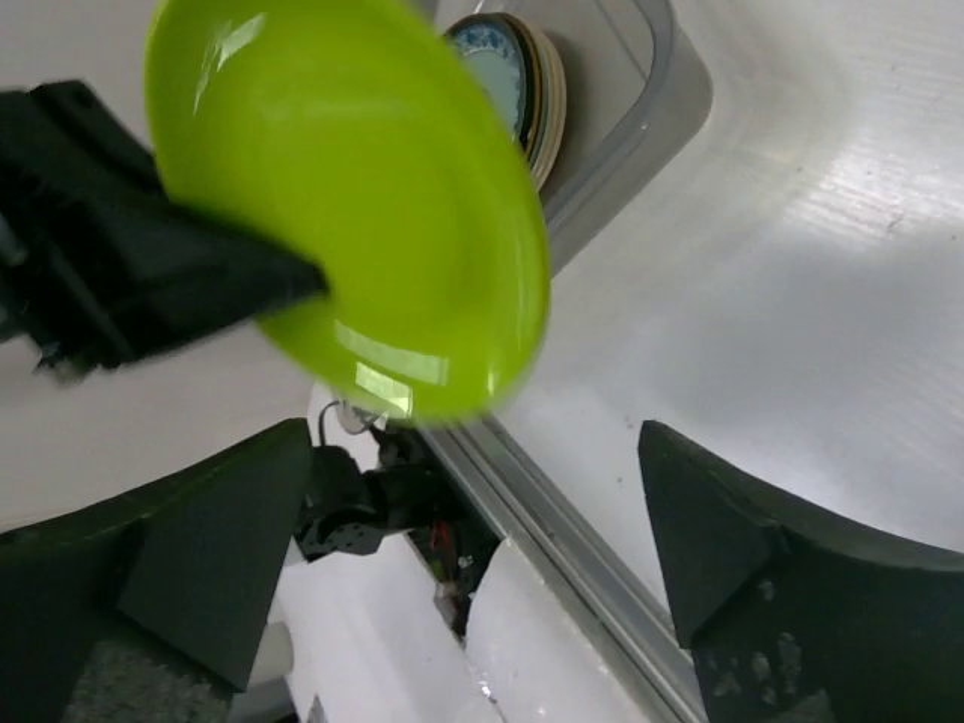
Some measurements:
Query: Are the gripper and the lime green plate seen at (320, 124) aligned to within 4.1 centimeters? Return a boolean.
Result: false
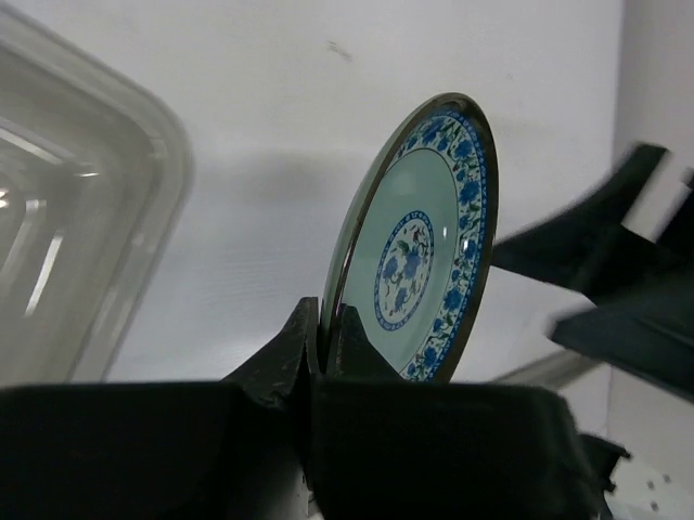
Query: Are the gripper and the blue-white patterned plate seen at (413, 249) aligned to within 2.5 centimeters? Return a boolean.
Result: false
